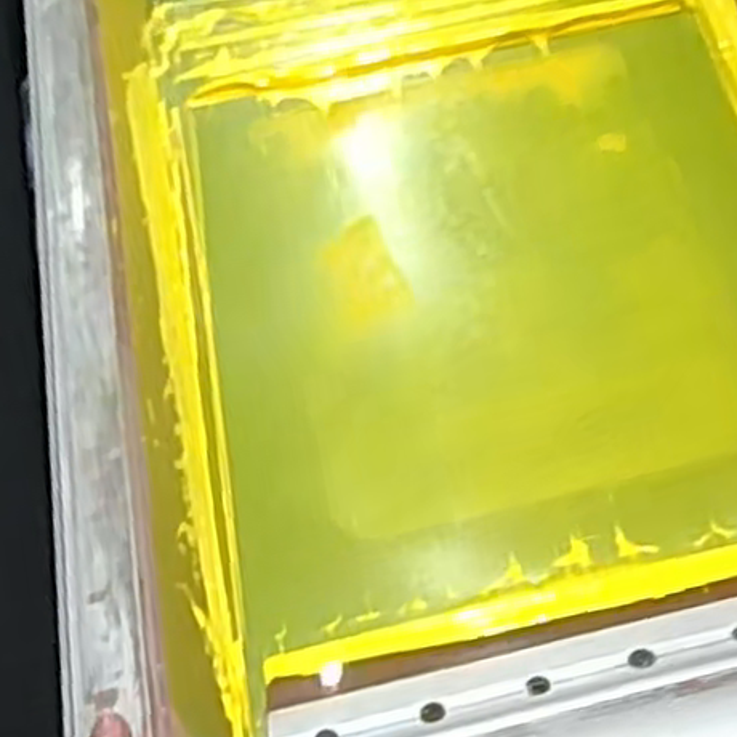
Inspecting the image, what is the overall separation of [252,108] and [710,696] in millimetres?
480

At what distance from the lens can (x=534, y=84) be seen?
0.72 meters

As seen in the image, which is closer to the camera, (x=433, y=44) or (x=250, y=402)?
(x=250, y=402)

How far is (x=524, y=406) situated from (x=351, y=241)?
157 mm

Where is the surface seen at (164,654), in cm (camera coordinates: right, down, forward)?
(-10.2, 14.4, 55.0)

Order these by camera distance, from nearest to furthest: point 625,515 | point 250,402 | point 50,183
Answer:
point 625,515 → point 250,402 → point 50,183

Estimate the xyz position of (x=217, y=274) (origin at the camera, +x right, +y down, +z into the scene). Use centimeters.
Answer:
(-9.1, -5.7, 66.9)

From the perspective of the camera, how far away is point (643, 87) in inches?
27.66

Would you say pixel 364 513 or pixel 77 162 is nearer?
pixel 364 513

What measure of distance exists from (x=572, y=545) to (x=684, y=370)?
126 mm

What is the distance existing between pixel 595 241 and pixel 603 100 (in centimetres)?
11.8

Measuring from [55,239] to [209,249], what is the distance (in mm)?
89

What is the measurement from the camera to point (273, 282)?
26.02 inches

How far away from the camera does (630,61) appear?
2.347 feet

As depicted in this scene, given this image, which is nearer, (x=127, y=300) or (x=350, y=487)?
(x=350, y=487)

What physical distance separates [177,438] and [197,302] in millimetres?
92

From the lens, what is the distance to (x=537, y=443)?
0.58 meters

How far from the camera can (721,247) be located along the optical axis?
0.63m

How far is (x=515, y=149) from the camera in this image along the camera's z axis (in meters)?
0.69

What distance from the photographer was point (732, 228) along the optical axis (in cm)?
63.5

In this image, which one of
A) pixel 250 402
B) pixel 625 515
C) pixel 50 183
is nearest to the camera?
pixel 625 515

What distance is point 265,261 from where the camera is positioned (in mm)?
670

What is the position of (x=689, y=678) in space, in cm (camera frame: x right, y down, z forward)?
(14.5, 14.0, 46.7)
